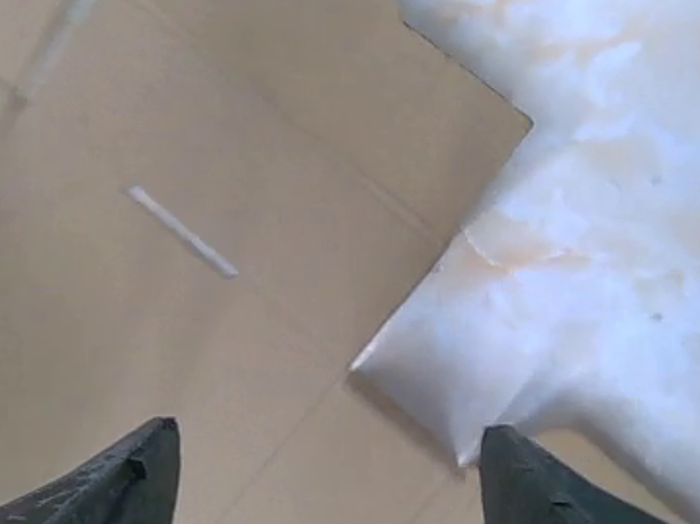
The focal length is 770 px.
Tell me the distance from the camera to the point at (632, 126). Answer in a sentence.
Measured from the camera, the point at (632, 126) is 11 in away.
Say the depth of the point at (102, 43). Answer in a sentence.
Measured from the camera, the point at (102, 43) is 13 in away.
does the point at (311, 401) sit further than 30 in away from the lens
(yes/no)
No.
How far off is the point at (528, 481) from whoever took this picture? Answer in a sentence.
In camera coordinates, the point at (528, 481) has a depth of 4 in.
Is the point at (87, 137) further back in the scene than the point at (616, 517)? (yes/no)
Yes.
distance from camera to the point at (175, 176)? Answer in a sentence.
The depth of the point at (175, 176) is 13 in.
